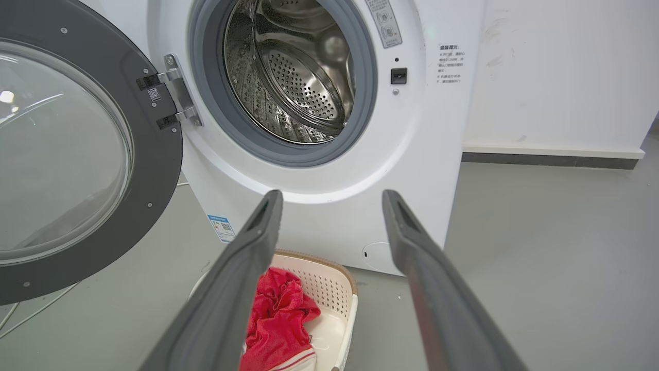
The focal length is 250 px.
Input: what depth is point 51,350 at
Use centimeters. No need to be exact.
Output: 60 cm from the camera.
Input: How far is point 90,342 from where the picture was taken (centimeters)? No need to be exact.
Output: Depth: 61 cm.
Input: What depth would a depth sensor at the camera report for point 610,147 (centimeters)? No need to be exact.
Output: It's roughly 82 cm from the lens.
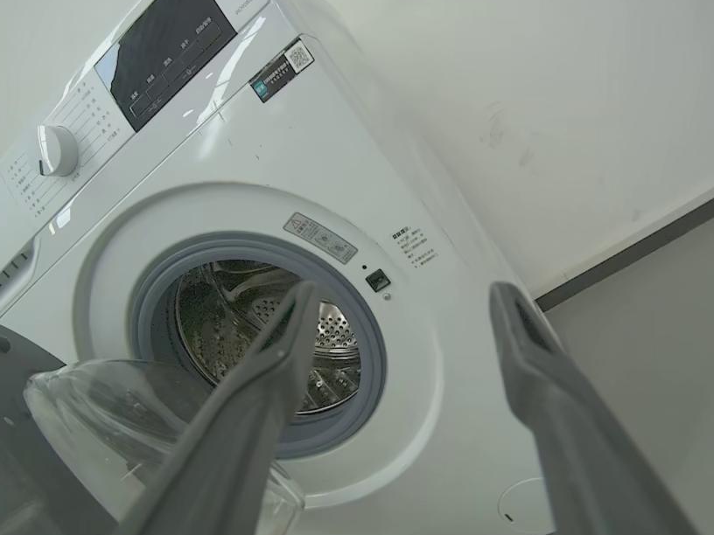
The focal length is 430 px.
Input: what depth is point 507,460 at
Use centimeters. No need to be exact.
Output: 56 cm from the camera.
Input: How far is point 451,308 from where the picture was taken (centimeters)? No need to be exact.
Output: Depth: 49 cm.
Input: What depth would a depth sensor at the camera report for point 519,161 (centimeters)? No need to be exact.
Output: It's roughly 97 cm from the lens.
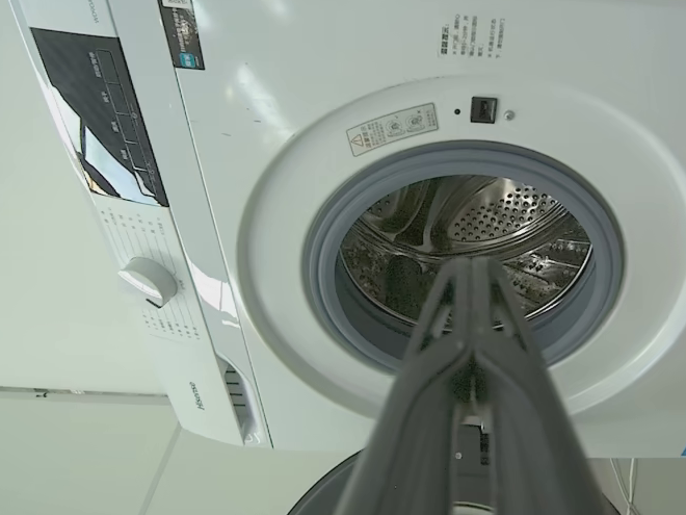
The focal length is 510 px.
Input: what depth is point 286,487 at
Use centimeters. No need to be exact.
Output: 145 cm from the camera.
Input: How far is point 236,272 from where the picture was taken (centimeters)? No need to be exact.
Output: Depth: 56 cm.
Input: What depth would a depth sensor at the camera report for point 494,109 (centimeters)? No need to be exact.
Output: It's roughly 42 cm from the lens.
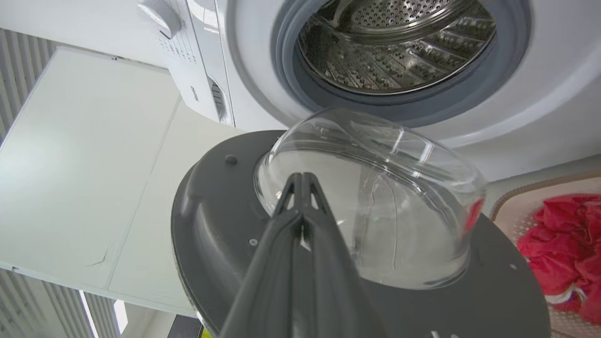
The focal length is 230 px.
Input: what depth is point 246,102 at
Use centimeters. No need to be exact.
Output: 47 cm from the camera.
Input: How far is point 198,46 from where the picture was taken (centimeters)? No need to be exact.
Output: Depth: 35 cm.
Input: What depth would a depth sensor at the camera report for point 520,109 (centimeters)? No need to be exact.
Output: It's roughly 35 cm from the lens.
